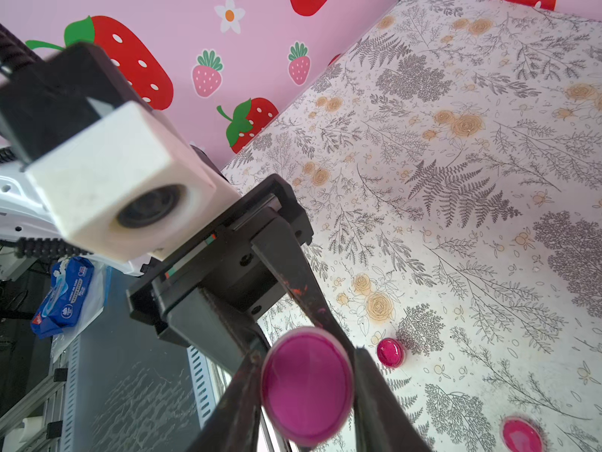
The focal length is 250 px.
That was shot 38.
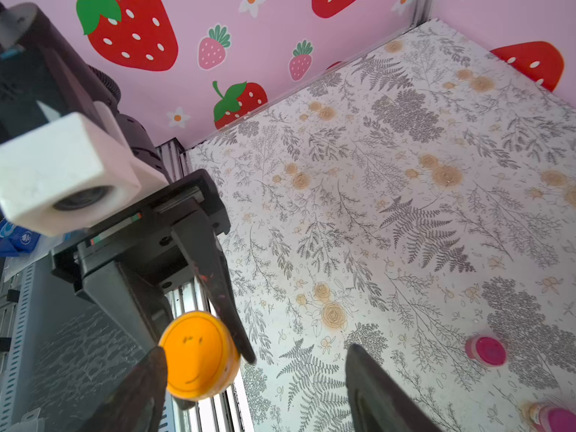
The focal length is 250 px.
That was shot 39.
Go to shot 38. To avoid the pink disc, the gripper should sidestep left.
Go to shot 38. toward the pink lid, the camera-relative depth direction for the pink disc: closer
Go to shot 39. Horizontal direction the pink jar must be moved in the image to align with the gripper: left.
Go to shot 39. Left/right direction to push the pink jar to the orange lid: left.
